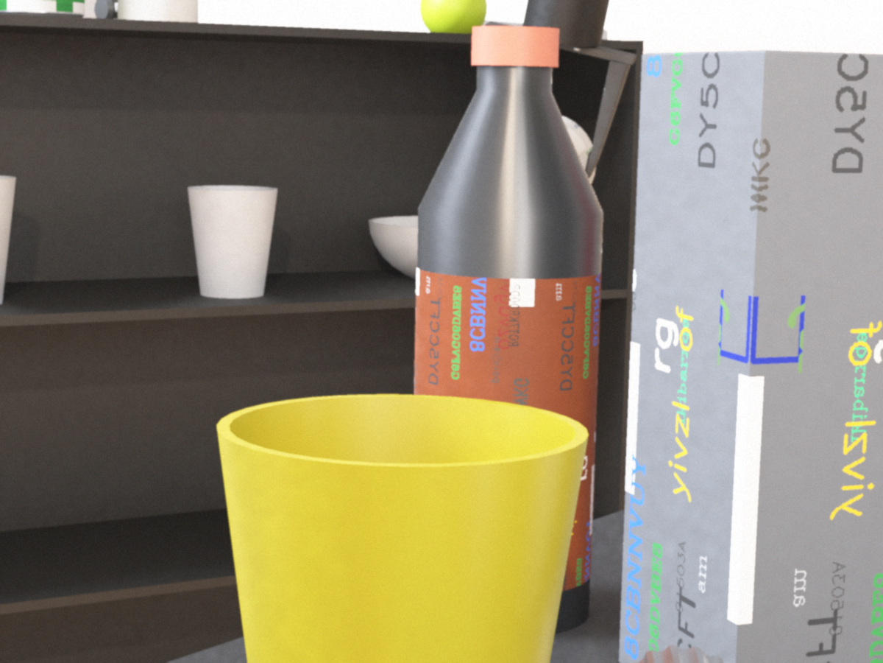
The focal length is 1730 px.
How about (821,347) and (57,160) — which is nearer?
(821,347)

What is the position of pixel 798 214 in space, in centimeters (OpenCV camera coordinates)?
(10.0, -3.3, 48.8)

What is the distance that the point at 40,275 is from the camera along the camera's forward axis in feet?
4.732

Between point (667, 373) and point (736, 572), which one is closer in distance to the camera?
point (736, 572)

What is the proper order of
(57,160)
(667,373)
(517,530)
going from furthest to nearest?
(57,160) > (667,373) > (517,530)

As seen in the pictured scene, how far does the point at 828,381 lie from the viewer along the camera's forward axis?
50.0cm

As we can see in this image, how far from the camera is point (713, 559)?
20.15 inches

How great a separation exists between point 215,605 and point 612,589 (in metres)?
0.953

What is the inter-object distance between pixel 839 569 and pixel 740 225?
10.6 centimetres

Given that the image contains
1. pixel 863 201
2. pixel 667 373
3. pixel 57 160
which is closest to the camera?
pixel 863 201

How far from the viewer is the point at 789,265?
1.606 ft

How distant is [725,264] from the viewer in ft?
1.641

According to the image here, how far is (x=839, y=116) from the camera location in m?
0.489

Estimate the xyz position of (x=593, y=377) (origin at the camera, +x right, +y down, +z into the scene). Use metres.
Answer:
(0.053, 0.016, 0.604)

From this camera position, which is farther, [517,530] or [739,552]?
[739,552]

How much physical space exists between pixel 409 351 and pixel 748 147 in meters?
1.144

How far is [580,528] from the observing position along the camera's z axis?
606 mm

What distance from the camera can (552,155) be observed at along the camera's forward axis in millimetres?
587

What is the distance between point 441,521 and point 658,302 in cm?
17.5

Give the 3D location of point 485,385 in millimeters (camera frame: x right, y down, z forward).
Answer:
(15, 18, 585)

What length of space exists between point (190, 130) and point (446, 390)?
3.093ft

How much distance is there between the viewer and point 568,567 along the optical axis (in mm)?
602

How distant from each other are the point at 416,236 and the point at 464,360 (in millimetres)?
867
